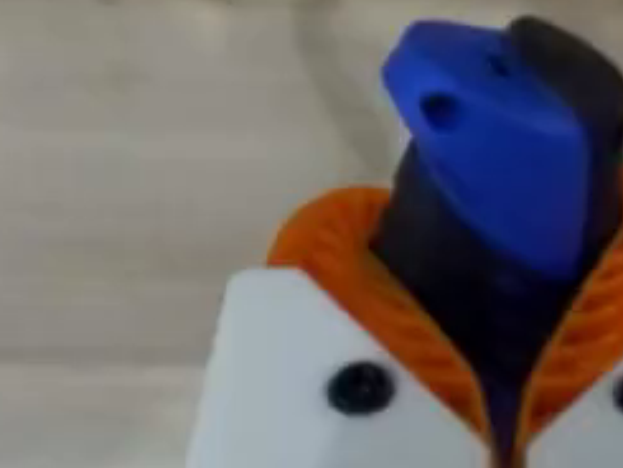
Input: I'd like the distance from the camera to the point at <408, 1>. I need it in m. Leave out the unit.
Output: 0.353
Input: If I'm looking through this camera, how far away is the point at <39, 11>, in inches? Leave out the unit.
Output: 14.5
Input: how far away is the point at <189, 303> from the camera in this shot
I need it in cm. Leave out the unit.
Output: 38.1
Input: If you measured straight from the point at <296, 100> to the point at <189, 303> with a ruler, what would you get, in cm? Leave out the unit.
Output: 9.0
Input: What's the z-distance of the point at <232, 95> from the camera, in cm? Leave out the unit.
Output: 36.6
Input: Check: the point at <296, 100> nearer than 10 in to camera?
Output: nope
